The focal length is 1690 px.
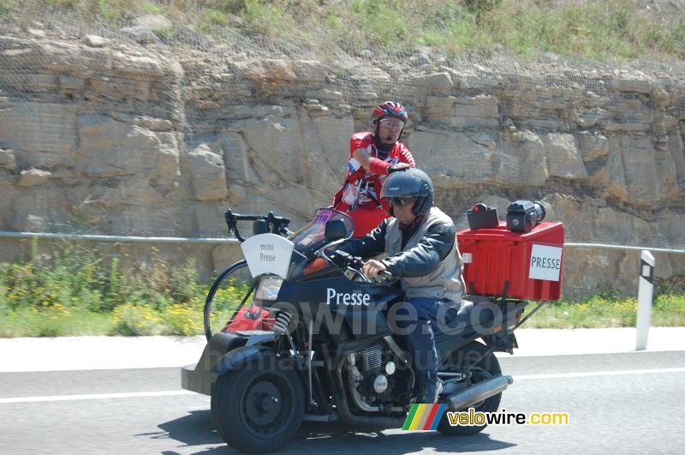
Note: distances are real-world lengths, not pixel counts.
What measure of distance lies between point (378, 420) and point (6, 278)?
34.5ft

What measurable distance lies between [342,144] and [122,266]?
194 inches

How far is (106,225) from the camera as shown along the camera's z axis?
2300 centimetres

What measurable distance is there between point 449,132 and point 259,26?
356 cm

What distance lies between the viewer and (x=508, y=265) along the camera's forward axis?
1305cm

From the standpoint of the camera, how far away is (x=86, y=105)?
2327 cm

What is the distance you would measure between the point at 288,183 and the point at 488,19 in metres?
10.4

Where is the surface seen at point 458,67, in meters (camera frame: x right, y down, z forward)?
(1.99, -2.74, 28.98)

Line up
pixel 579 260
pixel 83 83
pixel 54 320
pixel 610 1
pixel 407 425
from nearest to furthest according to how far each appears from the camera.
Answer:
pixel 407 425
pixel 54 320
pixel 83 83
pixel 579 260
pixel 610 1

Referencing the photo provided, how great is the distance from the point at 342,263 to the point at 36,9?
1461cm

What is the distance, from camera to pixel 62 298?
20328 millimetres

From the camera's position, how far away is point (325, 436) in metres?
12.1

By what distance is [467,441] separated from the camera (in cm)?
1241

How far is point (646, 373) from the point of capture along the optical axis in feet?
59.8

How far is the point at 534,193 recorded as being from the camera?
29.1m

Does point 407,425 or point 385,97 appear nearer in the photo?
point 407,425

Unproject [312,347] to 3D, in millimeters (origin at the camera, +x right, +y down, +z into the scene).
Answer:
(-199, 807, 11391)

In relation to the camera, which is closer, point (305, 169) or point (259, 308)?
point (259, 308)

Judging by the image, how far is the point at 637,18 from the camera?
39344 mm

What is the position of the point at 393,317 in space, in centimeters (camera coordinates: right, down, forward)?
(36, 63, 1180)

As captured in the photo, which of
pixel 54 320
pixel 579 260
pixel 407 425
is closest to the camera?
pixel 407 425

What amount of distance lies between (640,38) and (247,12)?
470 inches
